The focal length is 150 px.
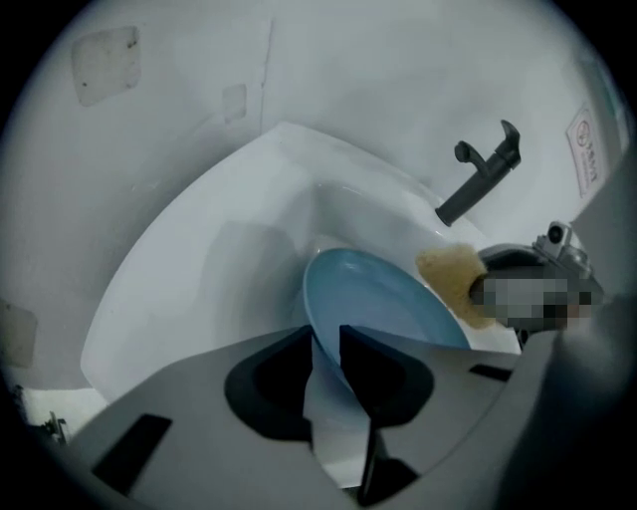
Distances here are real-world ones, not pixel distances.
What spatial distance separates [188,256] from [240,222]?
4.8 centimetres

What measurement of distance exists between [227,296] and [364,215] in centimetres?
20.2

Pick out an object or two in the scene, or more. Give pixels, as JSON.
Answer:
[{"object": "round blue plate", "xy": [383, 300]}]

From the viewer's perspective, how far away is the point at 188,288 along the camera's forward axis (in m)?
0.079

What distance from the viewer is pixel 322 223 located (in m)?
0.234

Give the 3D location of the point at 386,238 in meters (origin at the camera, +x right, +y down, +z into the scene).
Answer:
(0.113, -0.026, 0.242)

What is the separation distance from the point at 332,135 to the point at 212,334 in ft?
1.103

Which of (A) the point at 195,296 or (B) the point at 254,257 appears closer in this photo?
(A) the point at 195,296

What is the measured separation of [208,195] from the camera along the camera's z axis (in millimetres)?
112

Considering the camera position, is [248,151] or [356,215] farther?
[356,215]

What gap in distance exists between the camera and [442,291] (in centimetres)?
9.9

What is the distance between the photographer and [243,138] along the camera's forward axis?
0.703 ft

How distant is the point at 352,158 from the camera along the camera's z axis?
0.222 metres

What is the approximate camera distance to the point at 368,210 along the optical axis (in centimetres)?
21.0

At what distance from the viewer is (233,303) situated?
3.63 inches

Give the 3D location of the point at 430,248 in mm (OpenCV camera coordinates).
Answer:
(198, -10, 234)

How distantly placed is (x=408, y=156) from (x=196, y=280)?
366 mm

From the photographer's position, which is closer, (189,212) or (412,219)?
(189,212)
